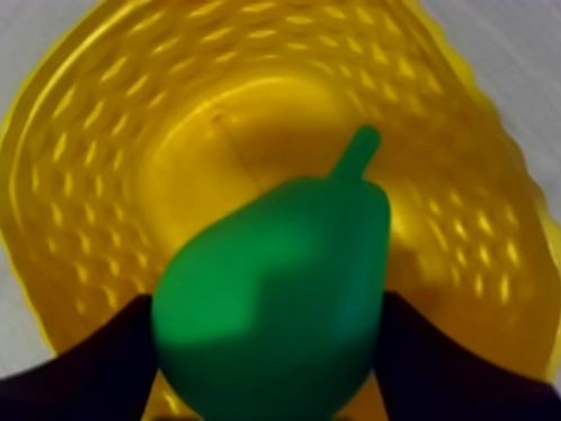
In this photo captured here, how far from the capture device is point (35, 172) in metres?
0.173

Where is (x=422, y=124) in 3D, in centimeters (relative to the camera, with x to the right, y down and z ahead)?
(6.2, -3.8, 18.1)

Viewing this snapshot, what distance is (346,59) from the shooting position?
0.692ft

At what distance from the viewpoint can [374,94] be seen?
207 mm

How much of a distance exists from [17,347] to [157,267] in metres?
0.138

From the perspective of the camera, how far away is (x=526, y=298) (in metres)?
0.139

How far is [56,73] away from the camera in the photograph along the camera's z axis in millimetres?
162

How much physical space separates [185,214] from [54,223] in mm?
84

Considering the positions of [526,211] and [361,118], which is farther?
[361,118]

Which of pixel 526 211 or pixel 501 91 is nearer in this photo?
pixel 526 211

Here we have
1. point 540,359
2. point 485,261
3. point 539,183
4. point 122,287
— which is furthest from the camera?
point 539,183

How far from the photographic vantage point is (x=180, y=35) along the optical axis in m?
0.196

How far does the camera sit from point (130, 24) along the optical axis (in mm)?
170

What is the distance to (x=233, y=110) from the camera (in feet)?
0.817

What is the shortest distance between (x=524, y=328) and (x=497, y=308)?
23 millimetres

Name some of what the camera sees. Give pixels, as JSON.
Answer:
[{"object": "green toy pear", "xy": [274, 303]}]

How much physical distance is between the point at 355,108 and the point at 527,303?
0.454ft

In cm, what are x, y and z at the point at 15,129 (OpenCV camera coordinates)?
(-11.2, -3.4, 15.7)
